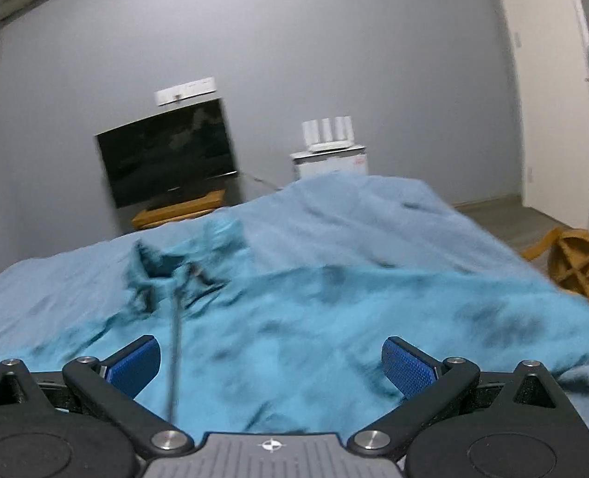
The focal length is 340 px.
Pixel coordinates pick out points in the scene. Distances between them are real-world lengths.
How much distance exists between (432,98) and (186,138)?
1.830 metres

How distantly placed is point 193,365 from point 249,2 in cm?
248.8

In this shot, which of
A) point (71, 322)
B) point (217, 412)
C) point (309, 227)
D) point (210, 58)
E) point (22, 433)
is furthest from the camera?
point (210, 58)

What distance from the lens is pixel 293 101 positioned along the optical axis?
2.343 metres

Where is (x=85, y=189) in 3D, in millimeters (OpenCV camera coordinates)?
(-1568, -401, 2309)

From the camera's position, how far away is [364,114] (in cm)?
241.5

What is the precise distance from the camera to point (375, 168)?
253.8 cm

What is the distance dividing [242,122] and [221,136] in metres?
0.205

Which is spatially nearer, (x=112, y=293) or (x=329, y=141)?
(x=112, y=293)

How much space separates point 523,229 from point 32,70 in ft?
13.049

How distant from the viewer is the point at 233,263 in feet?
2.331

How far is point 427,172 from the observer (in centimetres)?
258.4

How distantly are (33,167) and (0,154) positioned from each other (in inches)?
15.82

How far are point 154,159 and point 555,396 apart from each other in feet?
7.993

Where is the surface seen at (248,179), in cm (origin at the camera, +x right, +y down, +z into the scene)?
(-32.3, -42.4, 246.4)

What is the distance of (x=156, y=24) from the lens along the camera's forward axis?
2.044m

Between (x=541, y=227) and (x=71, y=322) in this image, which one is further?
(x=541, y=227)

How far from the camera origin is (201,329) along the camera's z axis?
53.9cm

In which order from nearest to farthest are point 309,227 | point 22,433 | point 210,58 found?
point 22,433 → point 309,227 → point 210,58

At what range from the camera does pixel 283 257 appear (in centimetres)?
73.0

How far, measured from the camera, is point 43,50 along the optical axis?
192.6 centimetres

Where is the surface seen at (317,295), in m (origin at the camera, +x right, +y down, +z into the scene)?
(0.037, 0.089, 0.550)

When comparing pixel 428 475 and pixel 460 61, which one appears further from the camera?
pixel 460 61
